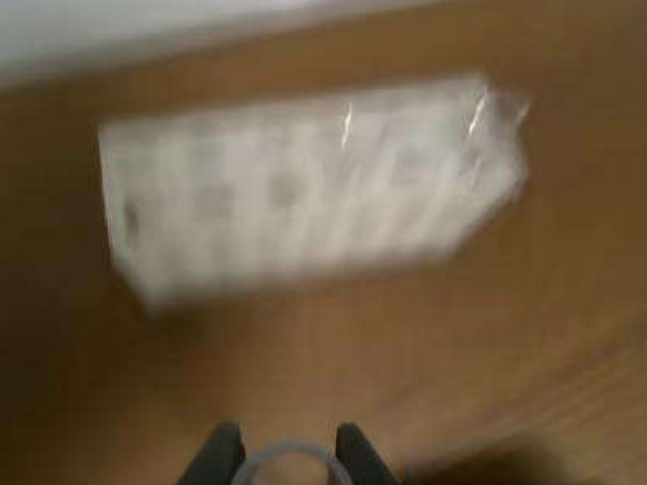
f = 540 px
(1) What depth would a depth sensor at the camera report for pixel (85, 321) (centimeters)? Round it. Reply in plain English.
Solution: From the viewpoint of this photo, pixel (85, 321) is 29 centimetres away.
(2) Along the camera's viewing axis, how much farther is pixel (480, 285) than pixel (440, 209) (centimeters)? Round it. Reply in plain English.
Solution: Subtracting the depth of pixel (440, 209) from that of pixel (480, 285) gives 8 centimetres.
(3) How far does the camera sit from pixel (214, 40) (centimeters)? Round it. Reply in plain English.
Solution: Judging by eye, pixel (214, 40) is 37 centimetres from the camera.
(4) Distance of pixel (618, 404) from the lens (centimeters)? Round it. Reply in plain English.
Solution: The camera sees pixel (618, 404) at a depth of 31 centimetres.
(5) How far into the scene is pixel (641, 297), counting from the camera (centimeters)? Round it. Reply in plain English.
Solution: From where the picture was taken, pixel (641, 297) is about 34 centimetres away.
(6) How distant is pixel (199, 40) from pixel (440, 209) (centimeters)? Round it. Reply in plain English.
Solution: The actual distance between pixel (440, 209) and pixel (199, 40) is close to 21 centimetres.
